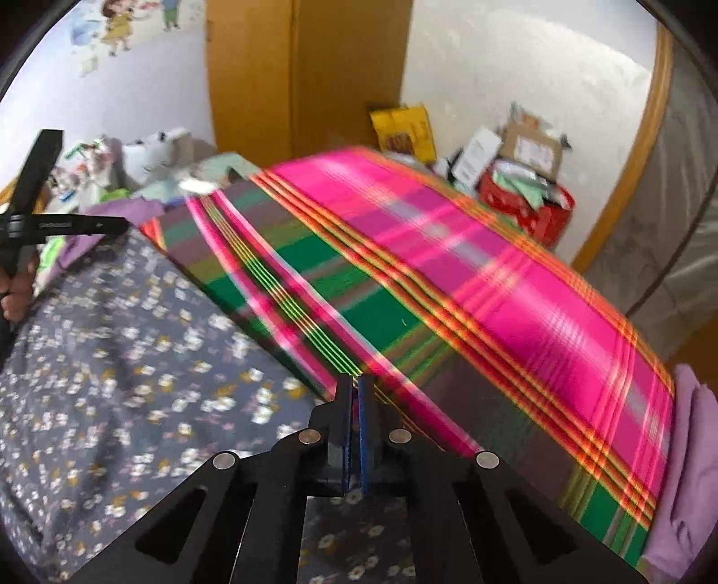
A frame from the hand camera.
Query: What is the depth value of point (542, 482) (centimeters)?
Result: The depth is 10.8 cm.
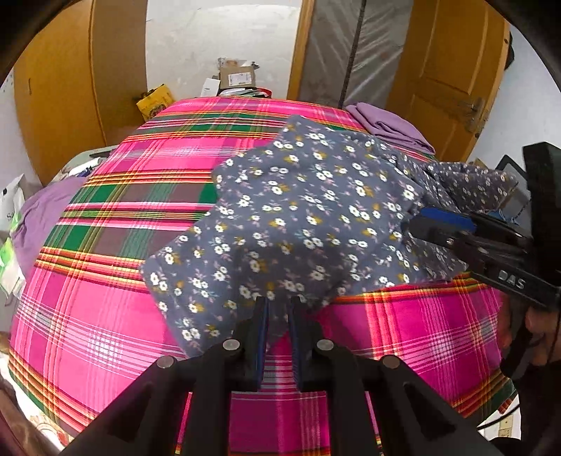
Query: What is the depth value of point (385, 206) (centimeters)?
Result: The depth is 16.1 cm.
